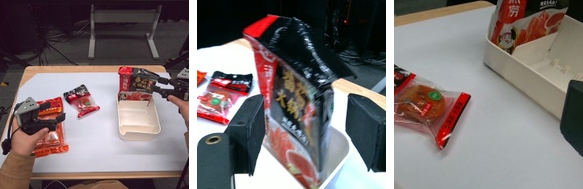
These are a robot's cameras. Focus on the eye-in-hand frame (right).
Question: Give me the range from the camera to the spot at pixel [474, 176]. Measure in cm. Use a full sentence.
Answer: From the viewpoint of this photo, the spot at pixel [474, 176] is 24.5 centimetres away.

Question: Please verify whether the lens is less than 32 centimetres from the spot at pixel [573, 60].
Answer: No

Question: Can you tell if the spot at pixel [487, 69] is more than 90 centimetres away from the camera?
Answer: No

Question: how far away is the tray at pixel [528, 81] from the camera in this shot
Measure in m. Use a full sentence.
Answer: Seen from the camera, the tray at pixel [528, 81] lies at a depth of 0.355 metres.

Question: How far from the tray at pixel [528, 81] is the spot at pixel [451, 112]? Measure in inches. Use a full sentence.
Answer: A string stretched from the spot at pixel [451, 112] to the tray at pixel [528, 81] would measure 5.2 inches.

